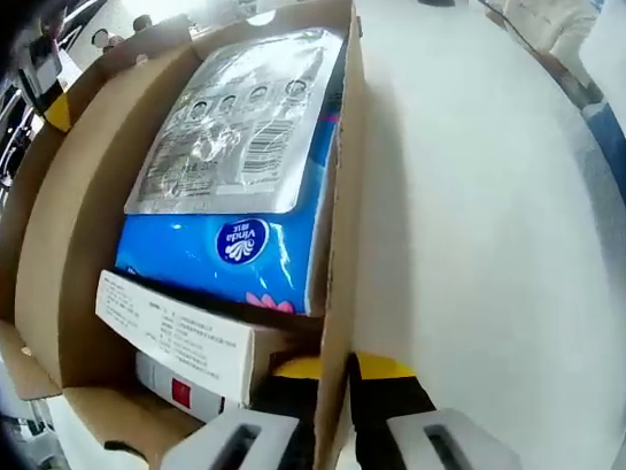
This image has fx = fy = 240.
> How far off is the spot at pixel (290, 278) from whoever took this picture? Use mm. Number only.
83
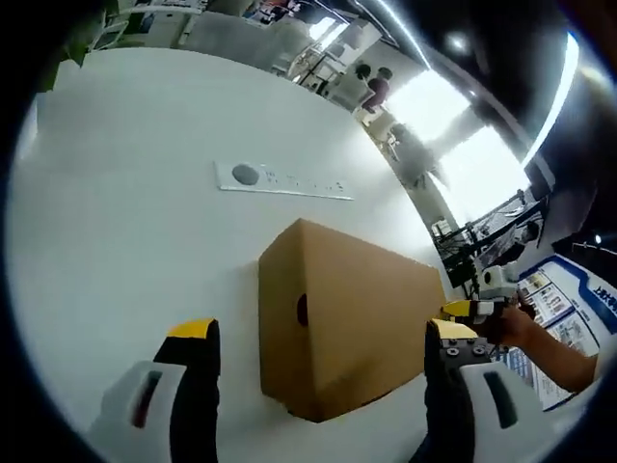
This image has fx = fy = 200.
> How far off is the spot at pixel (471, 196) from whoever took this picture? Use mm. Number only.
3205
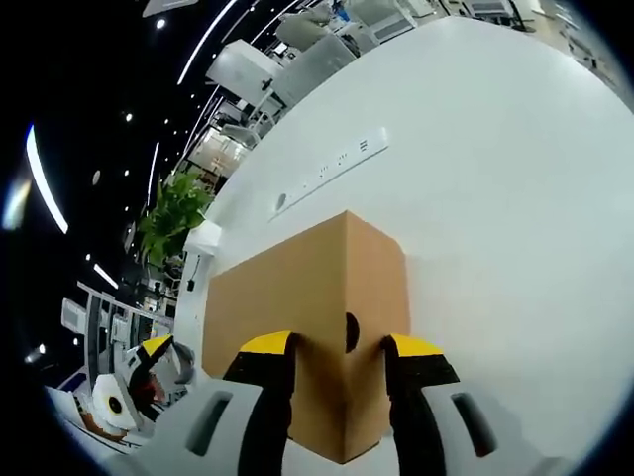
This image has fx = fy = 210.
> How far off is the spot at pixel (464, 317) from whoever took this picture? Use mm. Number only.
134
